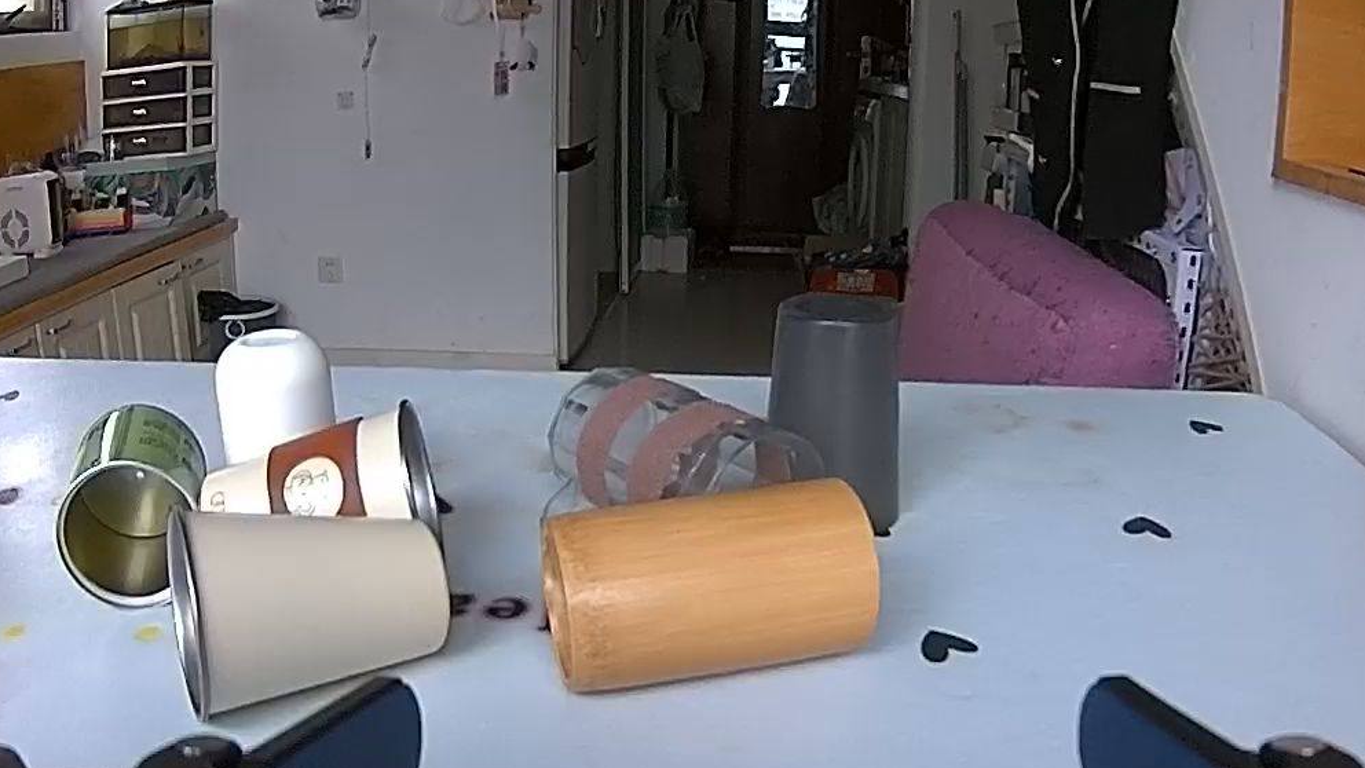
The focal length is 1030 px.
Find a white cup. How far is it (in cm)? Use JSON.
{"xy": [273, 375], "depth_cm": 45.1}
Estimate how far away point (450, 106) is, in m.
2.801
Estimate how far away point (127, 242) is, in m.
2.412
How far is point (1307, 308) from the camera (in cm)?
71.6
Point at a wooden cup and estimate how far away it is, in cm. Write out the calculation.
Location: (694, 585)
Opposite edges: (700, 498), (723, 672)
Apparent span = √((723 − 700)² + (672 − 498)²) = 176 px
True span ≈ 6.6 cm
Distance = focal length × true span / apparent span = 1030 × 6.6 / 176 = 38.6 cm
